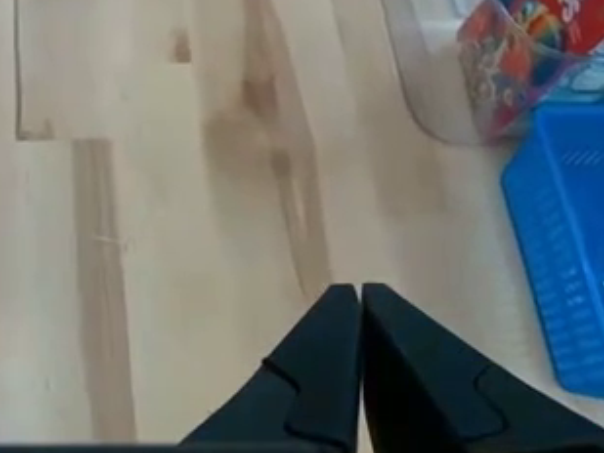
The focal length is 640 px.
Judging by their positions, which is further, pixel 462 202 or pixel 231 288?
pixel 462 202

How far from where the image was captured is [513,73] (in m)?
0.341

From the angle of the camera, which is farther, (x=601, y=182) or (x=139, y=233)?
(x=601, y=182)

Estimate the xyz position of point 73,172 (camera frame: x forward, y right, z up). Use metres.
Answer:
(0.303, -0.108, 0.026)

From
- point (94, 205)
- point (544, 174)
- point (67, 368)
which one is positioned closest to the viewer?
point (67, 368)

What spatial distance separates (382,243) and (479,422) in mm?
275

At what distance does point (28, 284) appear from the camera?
28.1 cm

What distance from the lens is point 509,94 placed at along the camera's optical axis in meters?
0.346

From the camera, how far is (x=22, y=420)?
263mm

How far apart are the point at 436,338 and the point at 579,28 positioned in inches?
10.23

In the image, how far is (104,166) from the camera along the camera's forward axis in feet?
1.012

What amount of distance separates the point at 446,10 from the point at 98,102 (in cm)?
22.7

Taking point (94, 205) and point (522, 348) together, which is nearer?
point (94, 205)

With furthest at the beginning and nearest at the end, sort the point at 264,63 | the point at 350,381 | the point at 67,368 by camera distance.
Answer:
the point at 264,63 > the point at 67,368 > the point at 350,381

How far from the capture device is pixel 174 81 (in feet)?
1.099

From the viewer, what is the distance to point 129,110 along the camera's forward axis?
32.2cm

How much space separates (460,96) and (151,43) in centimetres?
18.4

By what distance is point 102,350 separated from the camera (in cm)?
28.0

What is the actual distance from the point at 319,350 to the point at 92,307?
0.228 meters

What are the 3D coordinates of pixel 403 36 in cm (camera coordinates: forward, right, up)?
(38.9, 6.3, 11.8)

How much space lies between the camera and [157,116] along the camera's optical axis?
1.067 ft

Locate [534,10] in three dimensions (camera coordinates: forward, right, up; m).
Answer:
(0.321, 0.119, 0.111)

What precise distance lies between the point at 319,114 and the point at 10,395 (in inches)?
8.07
